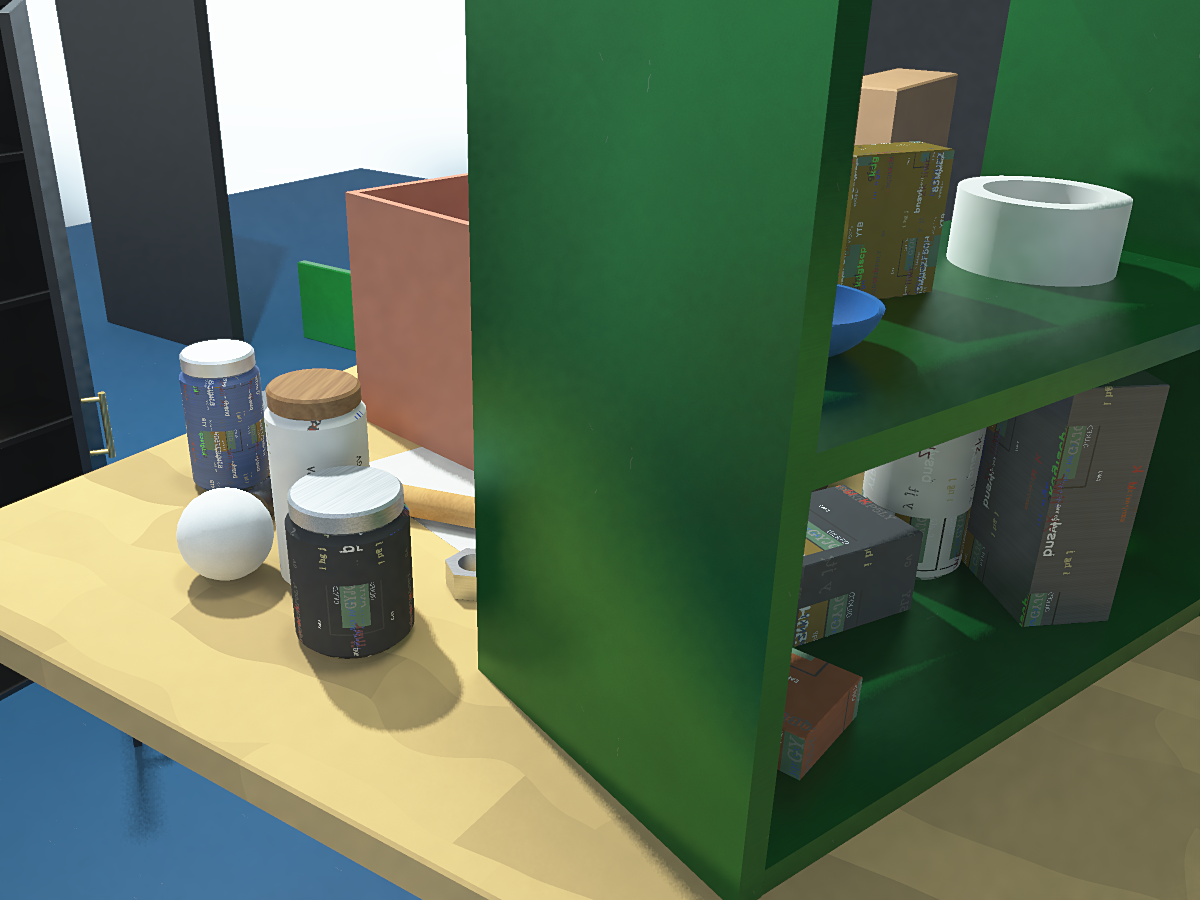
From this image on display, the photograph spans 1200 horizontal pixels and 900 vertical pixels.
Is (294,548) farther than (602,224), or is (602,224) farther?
(294,548)

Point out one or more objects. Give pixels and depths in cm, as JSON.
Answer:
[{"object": "box", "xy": [894, 218], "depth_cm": 62.5}, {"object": "ball", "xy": [225, 534], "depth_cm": 76.0}]

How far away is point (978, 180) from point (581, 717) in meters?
0.444

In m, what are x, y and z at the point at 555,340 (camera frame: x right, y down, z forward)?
(-0.022, -0.055, 0.546)

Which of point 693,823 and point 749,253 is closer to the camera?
point 749,253

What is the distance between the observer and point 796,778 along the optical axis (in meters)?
0.598

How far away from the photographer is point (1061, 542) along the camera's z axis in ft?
2.350

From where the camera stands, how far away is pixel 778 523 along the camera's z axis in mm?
446

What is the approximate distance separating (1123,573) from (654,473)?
0.481 meters

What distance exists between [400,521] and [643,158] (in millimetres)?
327

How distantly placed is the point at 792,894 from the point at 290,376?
18.30 inches

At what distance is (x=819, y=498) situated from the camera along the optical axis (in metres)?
0.772

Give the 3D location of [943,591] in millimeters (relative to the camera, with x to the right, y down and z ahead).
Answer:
(245, 101, 781)

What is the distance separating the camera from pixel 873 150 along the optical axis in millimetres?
614

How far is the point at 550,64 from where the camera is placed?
497 mm

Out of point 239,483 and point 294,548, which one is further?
point 239,483

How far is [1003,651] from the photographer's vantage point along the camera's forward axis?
2.346 ft

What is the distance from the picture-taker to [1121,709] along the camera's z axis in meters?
0.691
